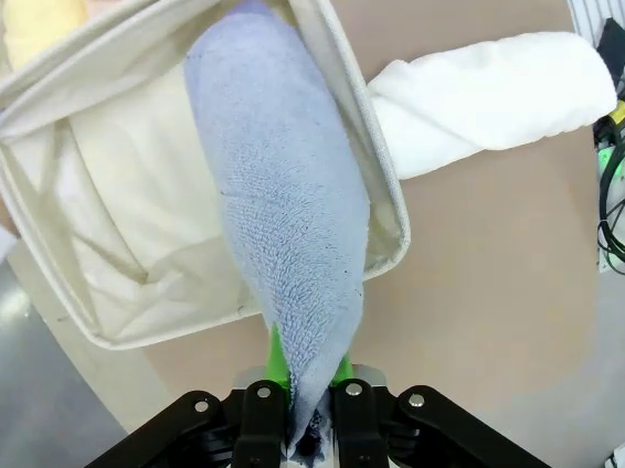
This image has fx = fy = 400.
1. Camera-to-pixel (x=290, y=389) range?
4.6 inches.
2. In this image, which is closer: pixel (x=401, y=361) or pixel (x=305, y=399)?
Pixel (x=305, y=399).
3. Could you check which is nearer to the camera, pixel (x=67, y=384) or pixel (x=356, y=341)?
Pixel (x=356, y=341).
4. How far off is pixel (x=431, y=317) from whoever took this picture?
17.8 inches.
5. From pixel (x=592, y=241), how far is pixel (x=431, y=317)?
9.4 inches.
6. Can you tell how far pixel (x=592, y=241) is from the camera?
16.8 inches.
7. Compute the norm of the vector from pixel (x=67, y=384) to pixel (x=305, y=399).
81.6 inches.
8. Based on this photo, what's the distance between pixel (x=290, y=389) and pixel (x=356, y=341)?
14.0 inches.
